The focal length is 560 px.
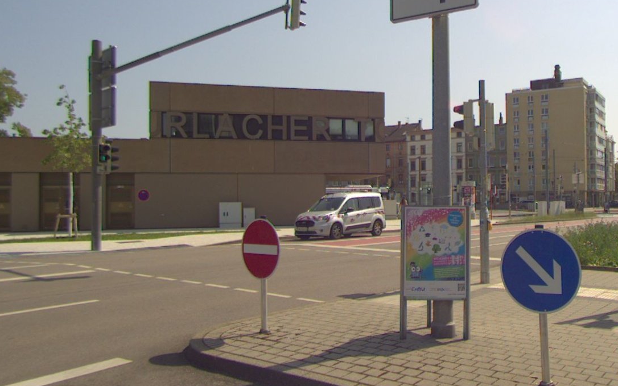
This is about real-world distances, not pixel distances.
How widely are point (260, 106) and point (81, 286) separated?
22921 millimetres

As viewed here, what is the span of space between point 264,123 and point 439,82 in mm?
27180

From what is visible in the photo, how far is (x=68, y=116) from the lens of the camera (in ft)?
78.6

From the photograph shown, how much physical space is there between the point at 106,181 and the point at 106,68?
47.1 feet

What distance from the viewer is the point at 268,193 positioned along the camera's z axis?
3201cm

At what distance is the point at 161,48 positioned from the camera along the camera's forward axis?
52.3 ft

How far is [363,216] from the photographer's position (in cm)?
2285

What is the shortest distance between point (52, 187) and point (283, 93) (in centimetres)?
1257

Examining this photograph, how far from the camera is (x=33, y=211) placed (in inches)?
1199

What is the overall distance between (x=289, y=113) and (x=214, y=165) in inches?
194

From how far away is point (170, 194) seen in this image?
31334mm

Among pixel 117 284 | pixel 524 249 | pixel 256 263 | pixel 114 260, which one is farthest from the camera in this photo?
pixel 114 260

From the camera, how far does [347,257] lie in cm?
1371

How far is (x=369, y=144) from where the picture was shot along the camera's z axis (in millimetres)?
32757

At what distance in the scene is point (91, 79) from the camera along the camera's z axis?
18.3 meters

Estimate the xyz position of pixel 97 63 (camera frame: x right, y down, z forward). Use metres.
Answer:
(-6.37, -3.82, 18.41)

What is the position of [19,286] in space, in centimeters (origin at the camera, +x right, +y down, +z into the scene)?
(-452, 143, 979)

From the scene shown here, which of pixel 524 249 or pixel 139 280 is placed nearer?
pixel 524 249

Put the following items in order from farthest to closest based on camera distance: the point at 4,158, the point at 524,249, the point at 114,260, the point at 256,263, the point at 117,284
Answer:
the point at 4,158
the point at 114,260
the point at 117,284
the point at 256,263
the point at 524,249

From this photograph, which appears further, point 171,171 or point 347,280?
point 171,171

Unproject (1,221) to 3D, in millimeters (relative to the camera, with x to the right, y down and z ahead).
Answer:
(-14927, 1356, 30560)

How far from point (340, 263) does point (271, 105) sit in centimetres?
2062
